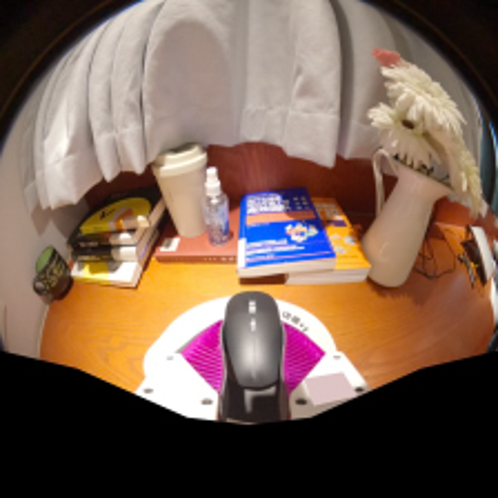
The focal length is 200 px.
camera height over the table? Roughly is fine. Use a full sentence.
The camera is 262mm above the table.
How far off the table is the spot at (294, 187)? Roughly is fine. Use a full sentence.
Relative to the table, the height of the spot at (294, 187) is 61mm.
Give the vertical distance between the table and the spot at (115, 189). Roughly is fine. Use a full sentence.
Measured up from the table, the spot at (115, 189) is at 96mm.
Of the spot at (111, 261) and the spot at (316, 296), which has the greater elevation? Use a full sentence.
The one that's higher is the spot at (111, 261).
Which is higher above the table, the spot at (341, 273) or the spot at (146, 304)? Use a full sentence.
Of the spot at (341, 273) and the spot at (146, 304), the spot at (341, 273) is higher.
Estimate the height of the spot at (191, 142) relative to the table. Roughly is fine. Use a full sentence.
The spot at (191, 142) is 191mm above the table.
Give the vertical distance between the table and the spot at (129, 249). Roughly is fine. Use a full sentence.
The spot at (129, 249) is 53mm above the table.
